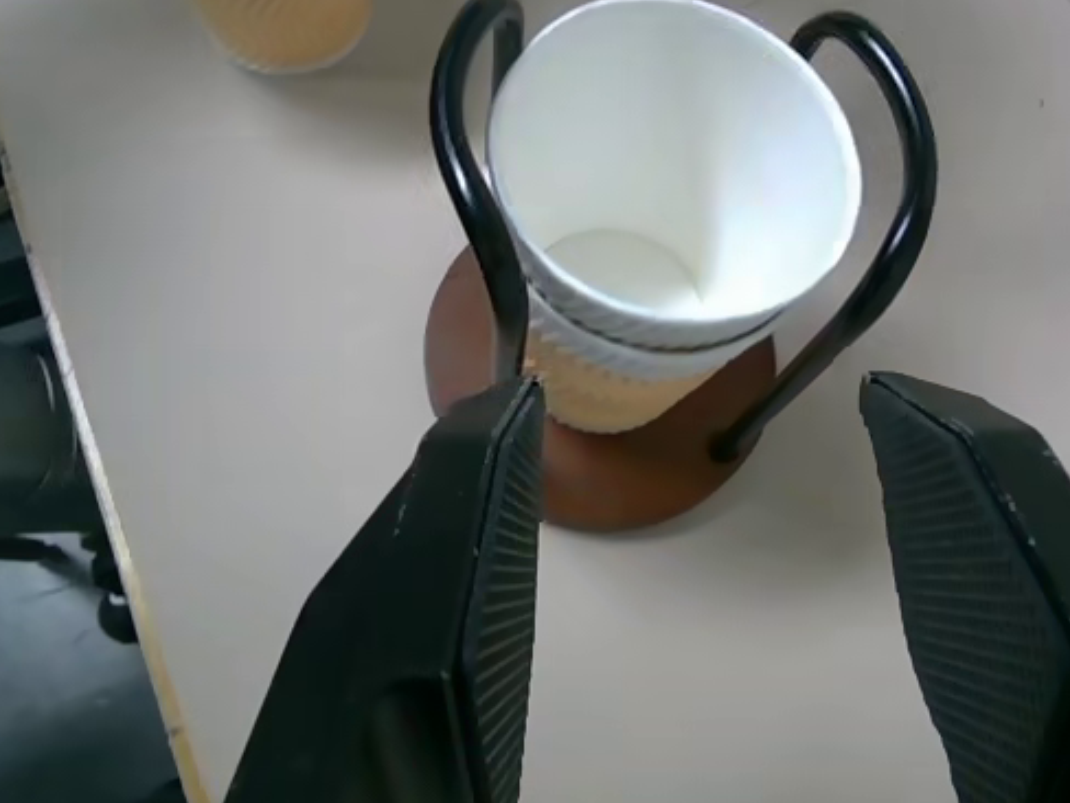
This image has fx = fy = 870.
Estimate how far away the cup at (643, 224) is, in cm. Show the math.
Real span ≈ 8.9 cm
Edge pixels: (455, 208), (920, 249)
Span in the image = √((920 − 455)² + (249 − 208)²) = 467 px
Distance = focal length × real span ÷ span in the image = 870 × 8.9 ÷ 467 = 16.6 cm
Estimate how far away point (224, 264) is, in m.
0.26
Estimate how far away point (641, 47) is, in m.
0.19
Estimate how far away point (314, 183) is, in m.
0.28
